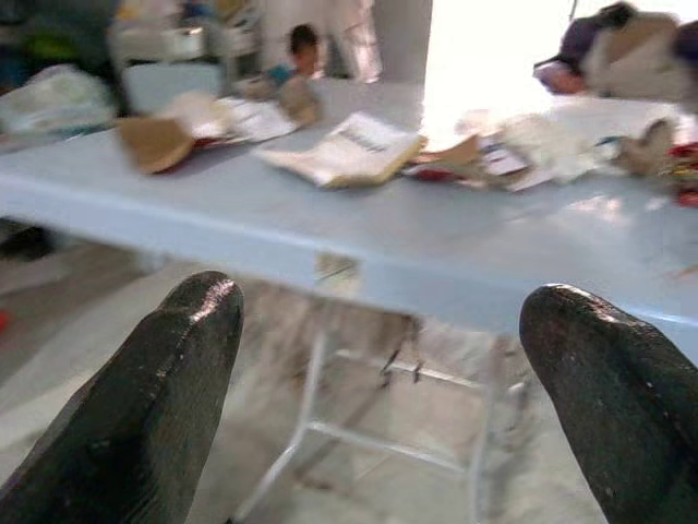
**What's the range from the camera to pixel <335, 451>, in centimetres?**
97.3 centimetres.

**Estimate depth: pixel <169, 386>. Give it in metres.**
0.062 metres.

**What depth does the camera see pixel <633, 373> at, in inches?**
2.6 inches.

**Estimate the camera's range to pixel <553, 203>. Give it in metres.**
0.387 metres.

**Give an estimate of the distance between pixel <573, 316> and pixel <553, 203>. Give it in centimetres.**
33.7 centimetres.

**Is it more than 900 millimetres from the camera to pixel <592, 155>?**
No.

